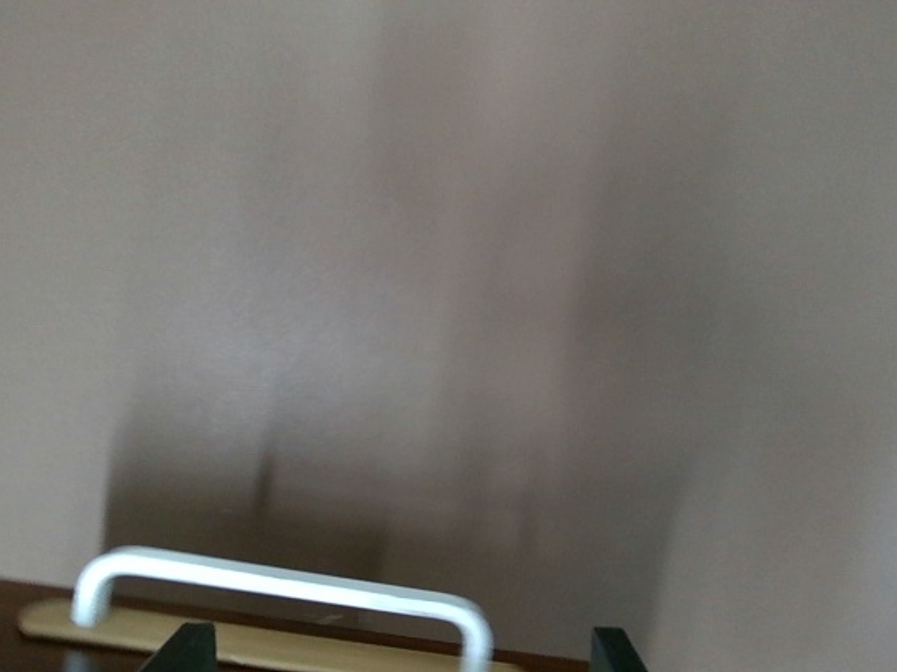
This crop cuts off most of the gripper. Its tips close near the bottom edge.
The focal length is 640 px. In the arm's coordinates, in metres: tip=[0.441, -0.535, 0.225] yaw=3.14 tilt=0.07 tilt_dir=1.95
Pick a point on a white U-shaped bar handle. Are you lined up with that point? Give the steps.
White U-shaped bar handle: pixel (142, 562)
Going straight down, the gripper lands at: (419, 444)
Error right in the picture ≈ -0.112 m
Error up in the picture ≈ -0.016 m
Picture right, in the arm's axes = (cos(yaw), sin(yaw)) = (cos(3.14), sin(3.14)) = (-1.000, 0.002)
Picture up, in the arm's axes = (-sin(yaw), cos(yaw)) = (-0.002, -1.000)
Move = error right × picture right + error up × picture up = -0.112 × (-1.000, 0.002) + (-0.016) × (-0.002, -1.000) = (0.112, 0.016) m
Goal = tip + move = (0.441, -0.535) + (0.112, 0.016) = (0.553, -0.519) m
Distance to move = √(0.112² + 0.016²) = 0.113 m
Lined up (within 0.02 m)? 0.113 ≥ 0.02, so no
